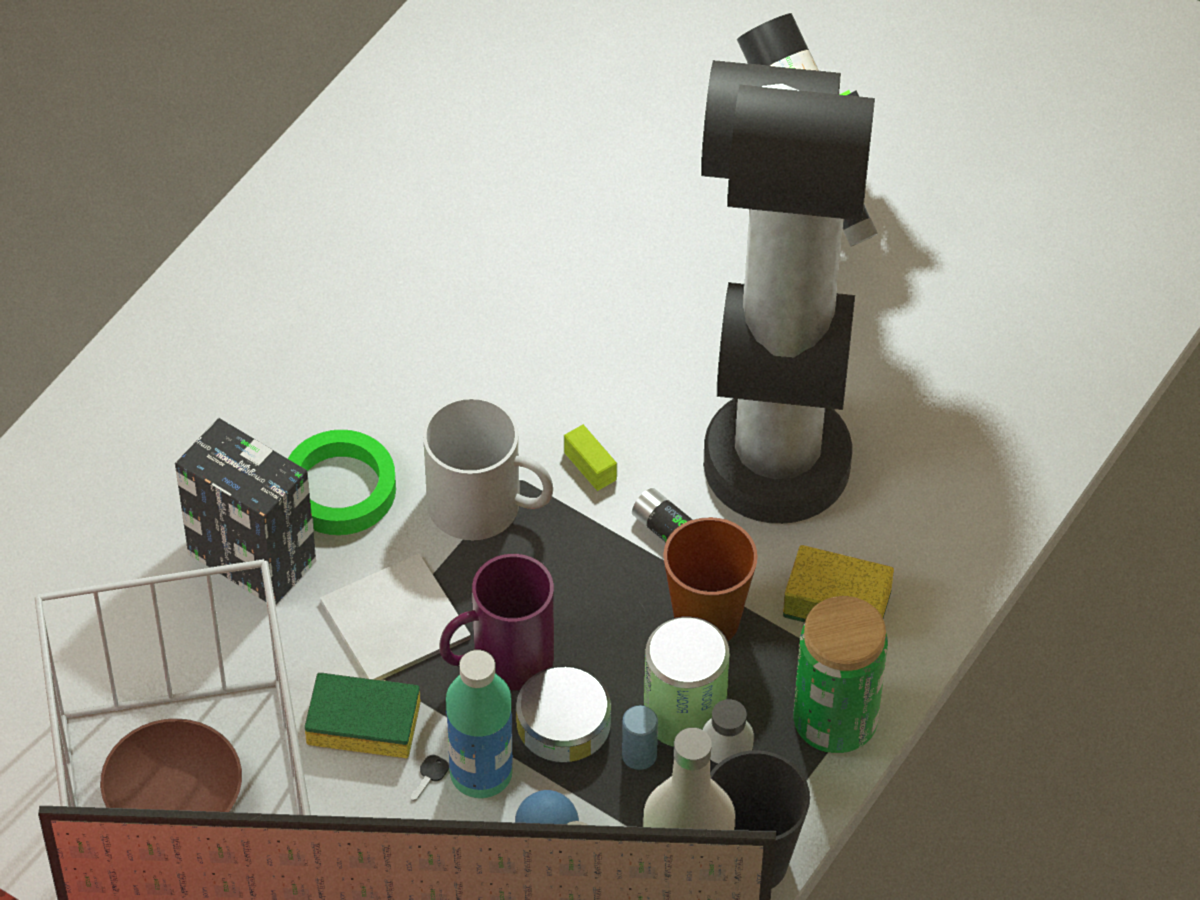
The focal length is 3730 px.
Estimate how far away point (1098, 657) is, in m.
4.292
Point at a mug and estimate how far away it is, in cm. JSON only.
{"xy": [509, 618], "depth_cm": 342.5}
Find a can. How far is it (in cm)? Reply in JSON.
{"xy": [685, 675], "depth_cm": 327.7}
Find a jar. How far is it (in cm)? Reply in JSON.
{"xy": [840, 674], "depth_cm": 325.1}
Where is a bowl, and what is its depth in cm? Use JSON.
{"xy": [172, 768], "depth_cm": 334.2}
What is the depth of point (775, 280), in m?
3.266
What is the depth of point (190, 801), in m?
3.322
